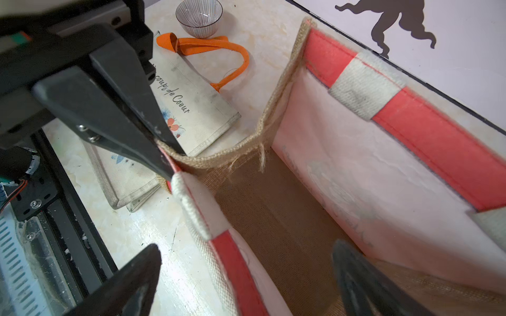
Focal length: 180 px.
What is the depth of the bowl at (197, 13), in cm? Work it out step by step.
Physical span ≈ 10.4 cm
Edges: (177, 19), (219, 19)
Span in pixels = 219 - 177 = 42 px
Distance from the camera = focal length × physical span / span in pixels = 180 × 10.4 / 42 = 44.6 cm
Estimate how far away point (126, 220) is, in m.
0.317
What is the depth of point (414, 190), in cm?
15.9
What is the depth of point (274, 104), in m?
0.147
